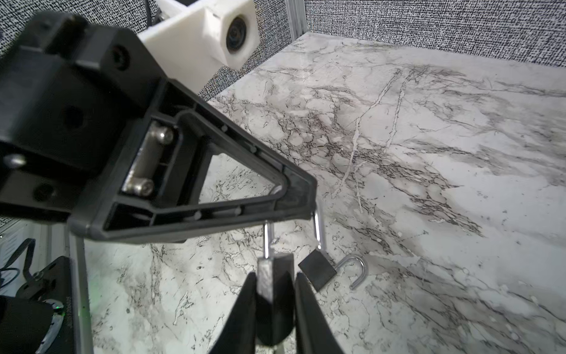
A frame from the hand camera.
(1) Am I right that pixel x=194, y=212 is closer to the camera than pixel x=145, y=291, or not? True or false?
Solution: True.
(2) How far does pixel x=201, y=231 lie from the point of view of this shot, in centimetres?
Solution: 8.1 centimeters.
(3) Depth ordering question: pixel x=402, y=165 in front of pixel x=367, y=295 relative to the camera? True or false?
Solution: False.
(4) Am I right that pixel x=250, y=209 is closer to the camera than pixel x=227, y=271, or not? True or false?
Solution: True.
